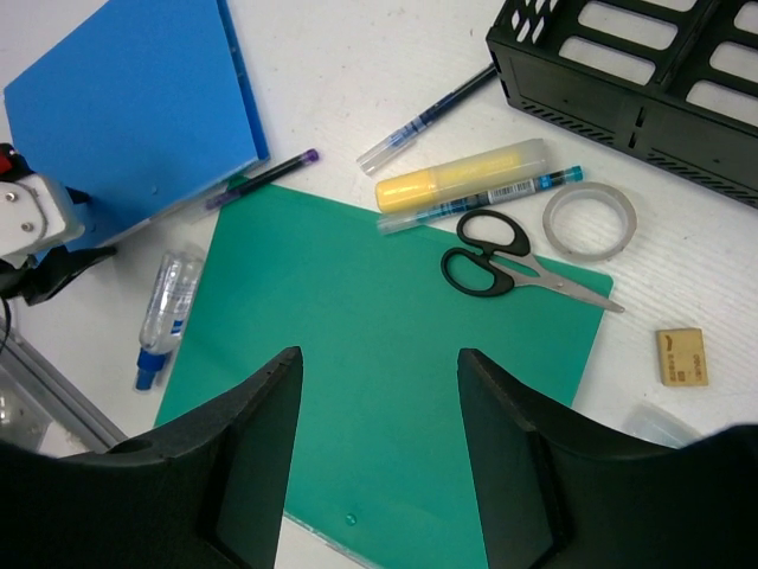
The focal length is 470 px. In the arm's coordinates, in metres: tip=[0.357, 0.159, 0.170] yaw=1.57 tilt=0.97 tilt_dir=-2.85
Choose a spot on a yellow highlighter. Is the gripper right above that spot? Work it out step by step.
Yellow highlighter: pixel (417, 190)
Where the gripper would land: (483, 337)
Gap right in the picture ≈ -0.040 m
Gap up in the picture ≈ 0.101 m
Picture right, in the arm's axes = (cos(yaw), sin(yaw)) = (cos(1.57), sin(1.57)) = (0.001, 1.000)
Picture up, in the arm's axes = (-sin(yaw), cos(yaw)) = (-1.000, 0.001)
Move = gap right · picture right + gap up · picture up = -0.040 · (0.001, 1.000) + 0.101 · (-1.000, 0.001) = (-0.101, -0.040) m
Goal = tip + move = (0.357, 0.159) + (-0.101, -0.040) = (0.256, 0.119) m
Distance to move = √((-0.101)² + (-0.040)²) = 0.109 m
Lined up (within 0.02 m)? 0.109 ≥ 0.02, so no
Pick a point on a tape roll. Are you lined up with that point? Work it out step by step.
Tape roll: pixel (585, 190)
Where the gripper would land: (483, 337)
Gap right in the picture ≈ 0.066 m
Gap up in the picture ≈ 0.089 m
Picture right, in the arm's axes = (cos(yaw), sin(yaw)) = (cos(1.57), sin(1.57)) = (0.001, 1.000)
Picture up, in the arm's axes = (-sin(yaw), cos(yaw)) = (-1.000, 0.001)
Move = gap right · picture right + gap up · picture up = 0.066 · (0.001, 1.000) + 0.089 · (-1.000, 0.001) = (-0.089, 0.066) m
Goal = tip + move = (0.357, 0.159) + (-0.089, 0.066) = (0.268, 0.225) m
Distance to move = √((-0.089)² + 0.066²) = 0.111 m
Lined up (within 0.02 m)? 0.111 ≥ 0.02, so no
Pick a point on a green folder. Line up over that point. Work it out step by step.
Green folder: pixel (303, 273)
Where the gripper would land: (483, 337)
Gap right in the picture ≈ -0.140 m
Gap up in the picture ≈ 0.049 m
Picture right, in the arm's axes = (cos(yaw), sin(yaw)) = (cos(1.57), sin(1.57)) = (0.001, 1.000)
Picture up, in the arm's axes = (-sin(yaw), cos(yaw)) = (-1.000, 0.001)
Move = gap right · picture right + gap up · picture up = -0.140 · (0.001, 1.000) + 0.049 · (-1.000, 0.001) = (-0.049, -0.140) m
Goal = tip + move = (0.357, 0.159) + (-0.049, -0.140) = (0.308, 0.019) m
Distance to move = √((-0.049)² + (-0.140)²) = 0.148 m
Lined up before the move (within 0.02 m)? 0.148 ≥ 0.02, so no
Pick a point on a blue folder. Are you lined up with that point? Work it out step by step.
Blue folder: pixel (135, 113)
Where the gripper would land: (483, 337)
Gap right in the picture ≈ -0.320 m
Gap up in the picture ≈ 0.208 m
Picture right, in the arm's axes = (cos(yaw), sin(yaw)) = (cos(1.57), sin(1.57)) = (0.001, 1.000)
Picture up, in the arm's axes = (-sin(yaw), cos(yaw)) = (-1.000, 0.001)
Move = gap right · picture right + gap up · picture up = -0.320 · (0.001, 1.000) + 0.208 · (-1.000, 0.001) = (-0.208, -0.320) m
Goal = tip + move = (0.357, 0.159) + (-0.208, -0.320) = (0.149, -0.161) m
Distance to move = √((-0.208)² + (-0.320)²) = 0.382 m
Lined up (within 0.02 m)? 0.382 ≥ 0.02, so no
